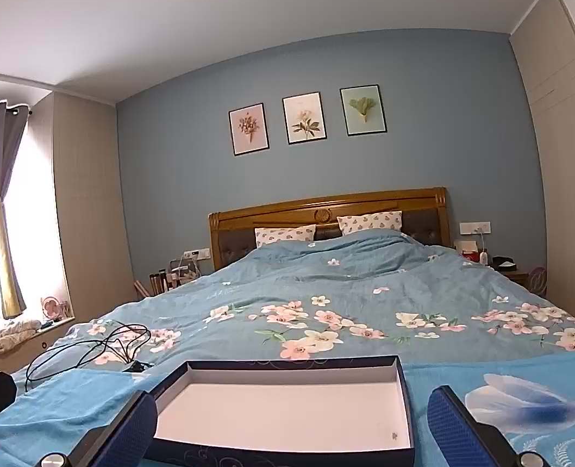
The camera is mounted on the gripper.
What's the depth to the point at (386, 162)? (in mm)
2338 mm
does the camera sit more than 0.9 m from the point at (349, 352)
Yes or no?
No
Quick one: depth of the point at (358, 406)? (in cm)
32.4 cm
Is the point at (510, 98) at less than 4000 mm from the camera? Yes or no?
Yes
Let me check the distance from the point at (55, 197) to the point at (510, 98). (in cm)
356.9 cm
